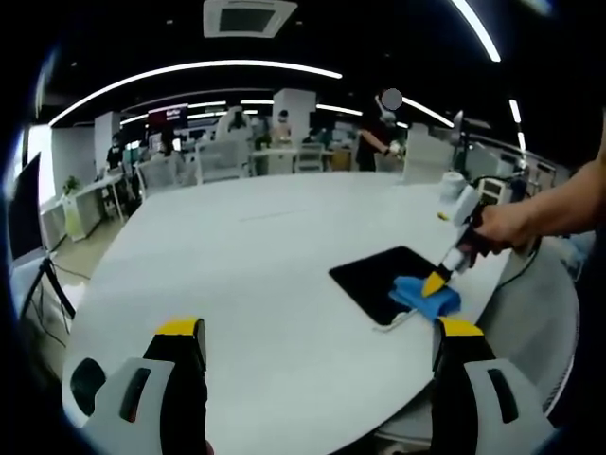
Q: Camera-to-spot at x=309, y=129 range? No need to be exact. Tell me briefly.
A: Roughly 4.36 m from the viewpoint.
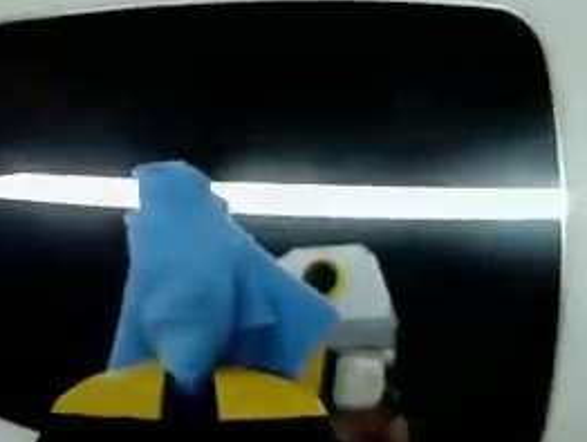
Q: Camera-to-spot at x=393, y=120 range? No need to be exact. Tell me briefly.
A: Roughly 0.14 m from the viewpoint.
